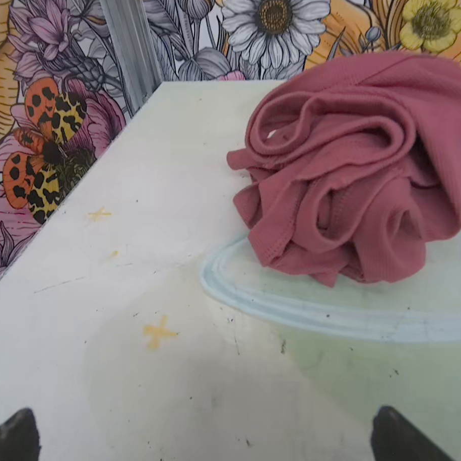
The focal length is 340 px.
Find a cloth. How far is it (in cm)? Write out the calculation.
Location: (357, 153)
Edges: (349, 57), (367, 282)
Size in pixels = √((367 − 349)² + (282 − 57)²) = 226 px
Real size ≈ 12.6 cm
Distance from the camera = focal length × real size ÷ size in pixels = 340 × 12.6 ÷ 226 = 19.0 cm
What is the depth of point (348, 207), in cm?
17.9
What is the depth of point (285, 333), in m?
0.205
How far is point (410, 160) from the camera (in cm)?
18.4
